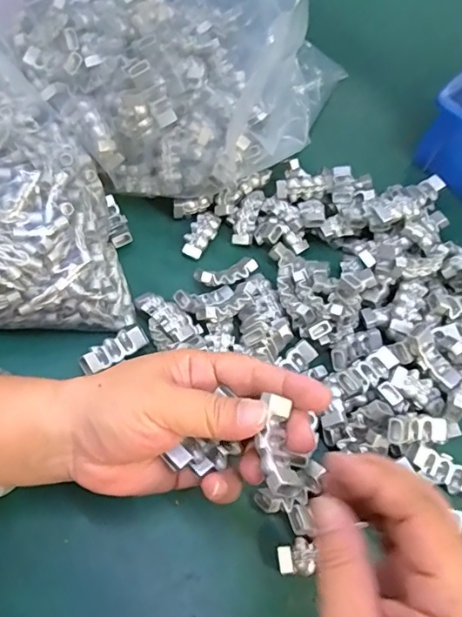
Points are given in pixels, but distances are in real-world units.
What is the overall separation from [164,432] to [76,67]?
0.860 ft

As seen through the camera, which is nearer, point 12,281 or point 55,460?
point 55,460

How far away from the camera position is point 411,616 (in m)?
0.195

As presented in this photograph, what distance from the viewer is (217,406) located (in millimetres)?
240

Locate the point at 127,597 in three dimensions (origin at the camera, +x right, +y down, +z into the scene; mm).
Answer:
(-58, 160, 279)

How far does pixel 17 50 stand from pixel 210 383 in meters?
0.284

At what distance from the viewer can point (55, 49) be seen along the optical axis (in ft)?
1.170

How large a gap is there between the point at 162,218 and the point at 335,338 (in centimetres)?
16.8

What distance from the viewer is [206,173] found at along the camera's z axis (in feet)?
1.250

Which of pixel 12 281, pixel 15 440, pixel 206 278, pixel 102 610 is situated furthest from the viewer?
pixel 206 278

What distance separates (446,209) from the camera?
46.1cm

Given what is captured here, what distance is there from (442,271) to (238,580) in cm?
25.6

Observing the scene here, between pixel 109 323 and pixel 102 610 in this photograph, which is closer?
pixel 102 610

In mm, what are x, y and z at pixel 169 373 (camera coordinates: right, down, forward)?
(-31, 32, 251)

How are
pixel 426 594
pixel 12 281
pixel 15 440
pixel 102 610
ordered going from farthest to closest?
1. pixel 12 281
2. pixel 102 610
3. pixel 15 440
4. pixel 426 594

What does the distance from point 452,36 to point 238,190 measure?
0.552m

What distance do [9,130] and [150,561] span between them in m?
0.286

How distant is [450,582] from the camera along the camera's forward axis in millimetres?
190

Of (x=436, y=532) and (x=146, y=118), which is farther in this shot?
(x=146, y=118)

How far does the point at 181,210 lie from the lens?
40.9 centimetres

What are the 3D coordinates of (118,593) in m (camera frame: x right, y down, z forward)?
(-0.063, 0.158, 0.280)

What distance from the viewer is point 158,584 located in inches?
11.21

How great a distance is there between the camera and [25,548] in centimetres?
28.2
